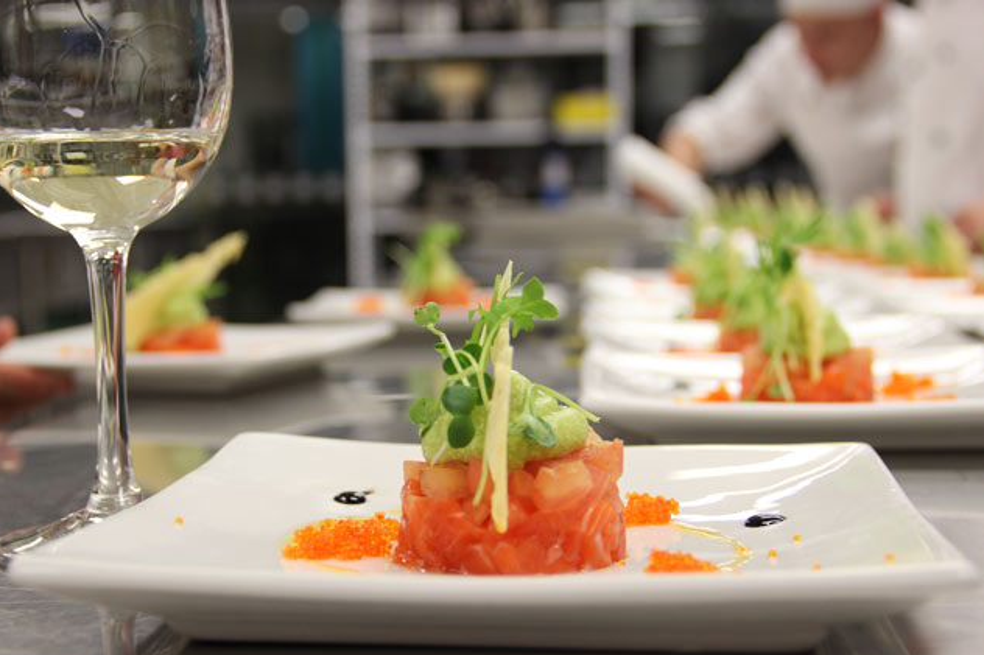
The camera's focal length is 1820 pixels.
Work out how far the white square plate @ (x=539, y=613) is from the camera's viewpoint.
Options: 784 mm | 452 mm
452 mm
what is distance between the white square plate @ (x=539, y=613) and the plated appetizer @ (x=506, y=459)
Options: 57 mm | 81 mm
81 mm
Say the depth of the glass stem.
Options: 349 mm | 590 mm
590 mm
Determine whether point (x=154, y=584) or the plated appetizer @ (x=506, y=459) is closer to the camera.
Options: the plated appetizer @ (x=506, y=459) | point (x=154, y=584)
point (x=154, y=584)
